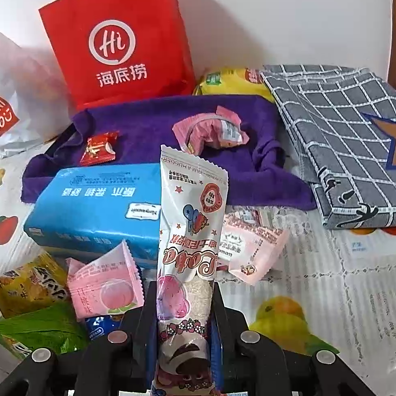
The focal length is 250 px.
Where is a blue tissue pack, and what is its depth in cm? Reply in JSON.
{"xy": [97, 209], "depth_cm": 19.9}
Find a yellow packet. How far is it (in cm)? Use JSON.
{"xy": [29, 282], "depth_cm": 18.5}
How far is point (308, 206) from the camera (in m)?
0.235
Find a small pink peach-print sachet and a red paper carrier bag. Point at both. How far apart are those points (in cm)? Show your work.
Small pink peach-print sachet: at (106, 286), depth: about 17.2 cm
Red paper carrier bag: at (118, 39), depth: about 31.0 cm
Difference across the image: about 34.8 cm
Depth difference = 31.0 - 17.2 = 13.8 cm
Straight-line distance = sqrt(difference across the image^2 + depth difference^2) = sqrt(34.8^2 + 13.8^2) = 37.4 cm
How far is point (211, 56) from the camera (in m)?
0.422
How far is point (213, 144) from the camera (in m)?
0.296
